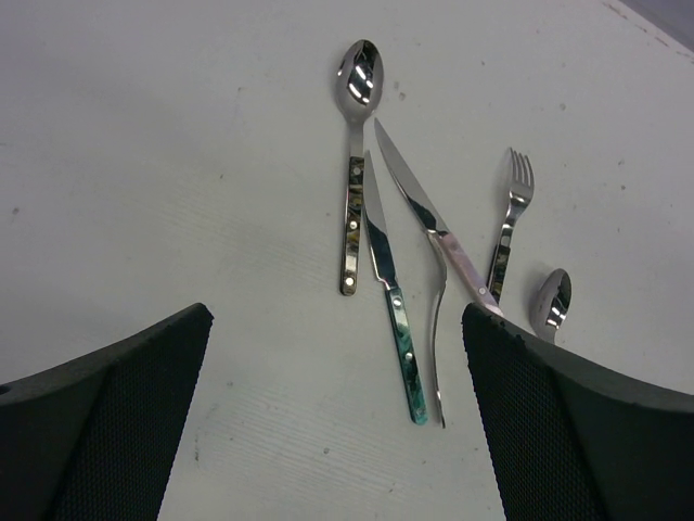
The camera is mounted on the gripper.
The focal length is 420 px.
Say the depth of the teal-handled knife at (388,284).
about 35.7 centimetres

From this vantage point, how far off is the pink-handled knife at (428,212)?
about 37.4 centimetres

I need to know if the dark-handled fork at (510,217) is closer than 30 centimetres to the camera. Yes or no?
no

What's the depth to the surface at (131,351)?
about 10.2 centimetres

depth from camera for the surface at (433,266)
about 37.3 centimetres

Camera-to-plain metal fork at (435,338) range?
about 36.5 centimetres

